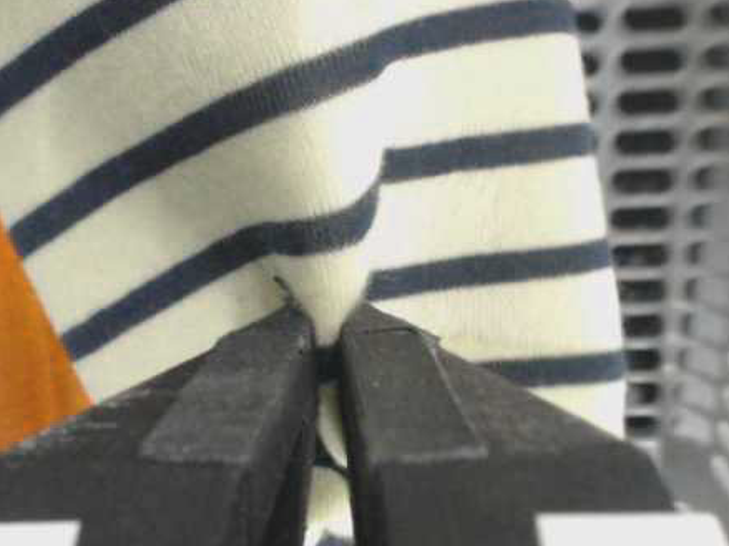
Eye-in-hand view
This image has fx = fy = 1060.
The spot at 716,180 is at a depth of 14 inches.
Between the spot at 10,302 and the spot at 640,180, the lens is nearest to the spot at 10,302.
From the lens, the spot at 718,380 is about 15 inches away.
The spot at 658,282 sits 15 inches from the camera.
Measured point to point, the spot at 716,180 and the spot at 704,304 are 2 inches apart.
Looking through the camera, the spot at 704,304 is about 14 inches away.
From the lens, the spot at 699,437 is about 15 inches away.
